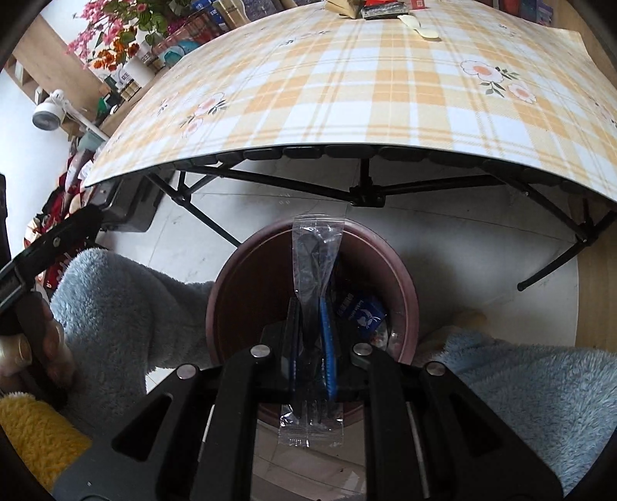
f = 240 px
Using depth, how far is point (262, 359) from point (204, 143), in millimeters? Spell it out.
one hundred seventy-three millimetres

How much distance lies between point (457, 366) and point (481, 300), point to point, in millimeters? Spell it out.
three hundred fifty millimetres

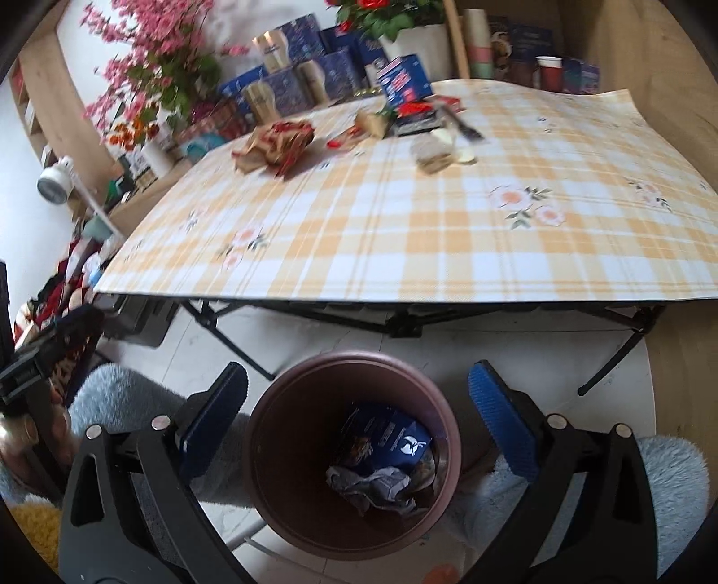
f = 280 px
Using depth, how far is point (584, 343) from point (240, 182), in millimeters? Spell it out.
eight hundred forty-nine millimetres

How much distance lies between point (279, 134) and point (572, 230), point to point, in millimeters? Spell it out.
three hundred fifty-six millimetres

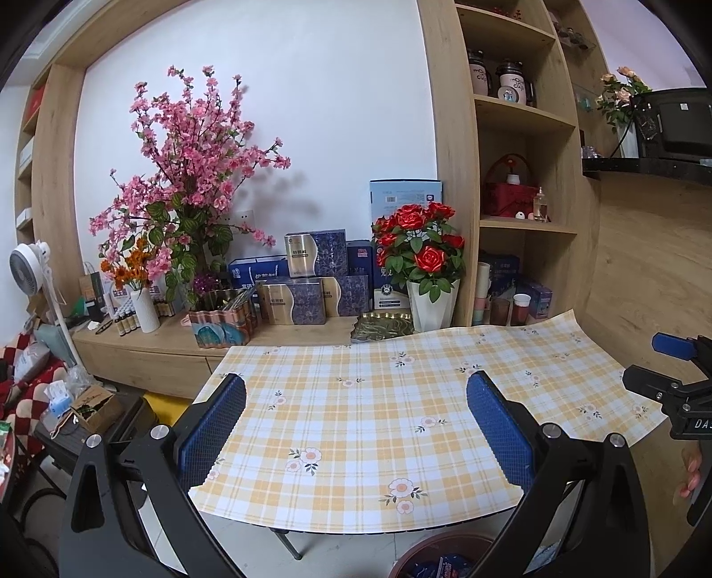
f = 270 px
Using depth, how far is point (484, 112) from point (312, 456), in millimeters? Spell it out.
one thousand thirty-nine millimetres

How much distance lies between point (130, 324) and point (283, 272), point to point, in millimeters? Spell it out.
eight hundred twenty-three millimetres

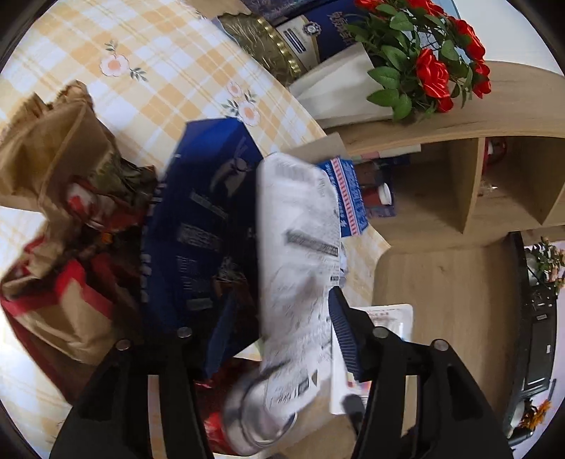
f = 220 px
Using depth, how far is point (421, 284) from point (432, 310), in millimeters? Spell it out.
one hundred eleven millimetres

How much distance lies between point (311, 117) and point (256, 132), point to point, in millimeters? Spell it out.
one hundred seventy-six millimetres

